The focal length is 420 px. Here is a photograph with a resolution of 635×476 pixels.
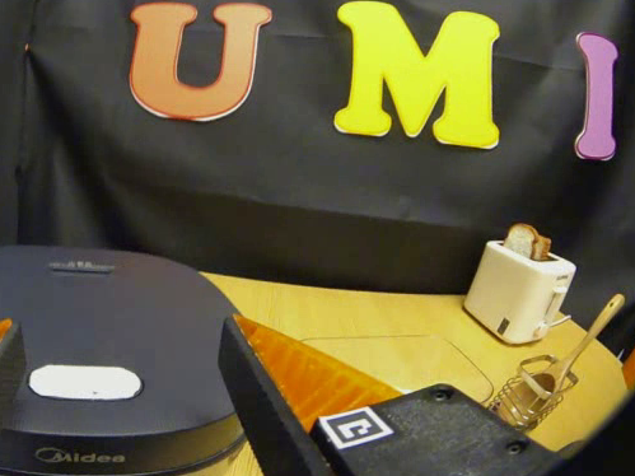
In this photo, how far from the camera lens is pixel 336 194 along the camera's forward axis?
0.742 m

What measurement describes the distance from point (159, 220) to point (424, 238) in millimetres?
525

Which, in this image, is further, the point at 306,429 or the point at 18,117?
the point at 18,117

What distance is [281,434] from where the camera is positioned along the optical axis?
94 mm

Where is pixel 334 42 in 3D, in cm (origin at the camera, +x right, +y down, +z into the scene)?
(6.0, -39.3, 67.5)

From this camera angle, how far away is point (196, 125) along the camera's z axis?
0.716 meters

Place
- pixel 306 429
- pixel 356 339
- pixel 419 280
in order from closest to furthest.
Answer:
pixel 306 429, pixel 356 339, pixel 419 280

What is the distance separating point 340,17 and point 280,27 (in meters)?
0.121

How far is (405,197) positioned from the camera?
2.430 feet

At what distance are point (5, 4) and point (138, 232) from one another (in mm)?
704

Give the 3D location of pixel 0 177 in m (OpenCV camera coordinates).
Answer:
(-0.728, -0.140, 0.714)

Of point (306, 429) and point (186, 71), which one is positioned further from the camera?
point (186, 71)

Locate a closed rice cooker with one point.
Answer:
[71,334]

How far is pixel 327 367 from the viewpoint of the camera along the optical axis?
125 millimetres

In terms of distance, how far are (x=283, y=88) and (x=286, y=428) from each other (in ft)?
2.337

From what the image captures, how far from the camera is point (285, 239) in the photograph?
776mm

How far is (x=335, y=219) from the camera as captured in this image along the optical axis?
0.756m

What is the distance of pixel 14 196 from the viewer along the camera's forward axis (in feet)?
2.503
